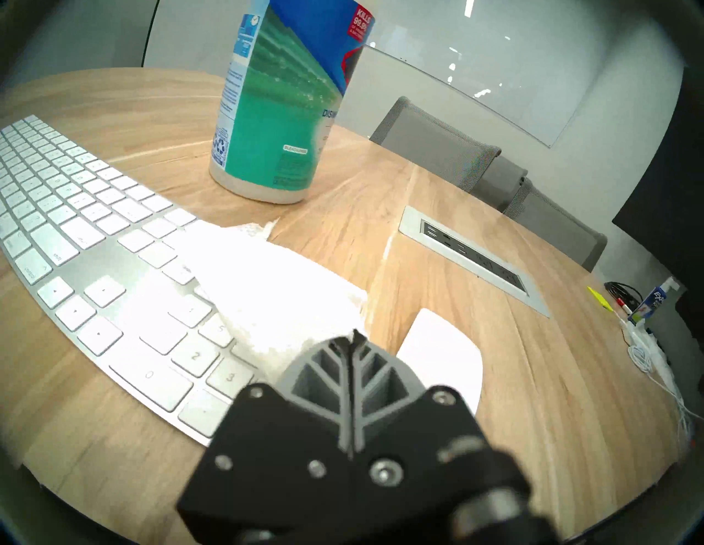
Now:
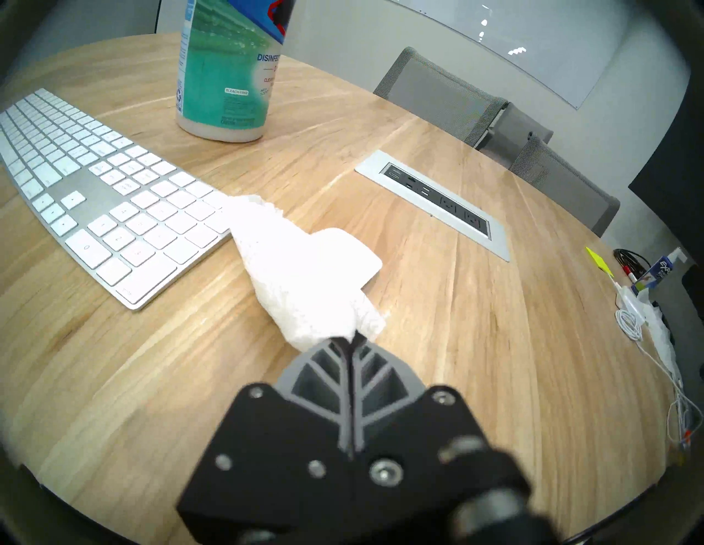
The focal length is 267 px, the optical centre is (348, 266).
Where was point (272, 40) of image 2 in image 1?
[338, 95]
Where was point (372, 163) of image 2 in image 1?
[409, 222]
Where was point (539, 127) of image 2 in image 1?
[517, 168]
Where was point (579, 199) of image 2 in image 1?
[569, 237]
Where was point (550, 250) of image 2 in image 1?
[567, 296]
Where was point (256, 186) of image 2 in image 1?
[325, 258]
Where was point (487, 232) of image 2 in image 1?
[523, 287]
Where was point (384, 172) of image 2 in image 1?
[423, 230]
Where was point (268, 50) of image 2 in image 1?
[333, 106]
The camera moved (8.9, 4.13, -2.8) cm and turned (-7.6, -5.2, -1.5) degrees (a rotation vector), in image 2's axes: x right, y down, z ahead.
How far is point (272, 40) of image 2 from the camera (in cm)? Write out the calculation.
In image 1: (338, 95)
Lens distortion: too large to triangulate
Depth ≈ 22.9 cm
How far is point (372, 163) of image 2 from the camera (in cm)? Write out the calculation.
In image 1: (409, 222)
Lens distortion: small
With the camera's turn undone = (409, 222) rotated by (7.6, 5.2, 1.5) degrees = (439, 185)
Shift in x = 439 - 372 = 67 px
Pixels from centre = 439 - 348 = 91 px
Depth = (focal length * move right - pixels from centre * move ahead) / shift = (267 * 8.9 - 91 * (-2.8)) / 67 = (2376.3 - (-254.8)) / 67 = 2631.1 / 67 = 39.3 cm
